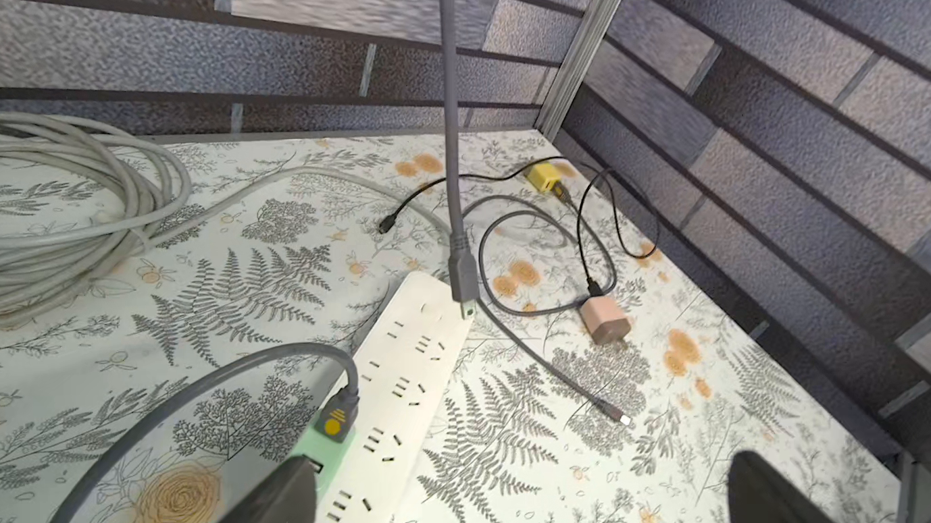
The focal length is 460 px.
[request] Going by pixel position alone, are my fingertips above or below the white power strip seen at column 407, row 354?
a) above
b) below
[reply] b) below
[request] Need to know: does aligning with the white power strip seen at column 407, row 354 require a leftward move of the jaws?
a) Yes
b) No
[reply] a) Yes
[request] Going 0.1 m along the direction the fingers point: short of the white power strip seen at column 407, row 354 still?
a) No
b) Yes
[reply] b) Yes
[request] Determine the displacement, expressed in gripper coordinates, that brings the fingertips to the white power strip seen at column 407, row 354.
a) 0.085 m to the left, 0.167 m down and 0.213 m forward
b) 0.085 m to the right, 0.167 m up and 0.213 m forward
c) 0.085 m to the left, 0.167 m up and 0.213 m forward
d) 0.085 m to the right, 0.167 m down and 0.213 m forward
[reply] a) 0.085 m to the left, 0.167 m down and 0.213 m forward
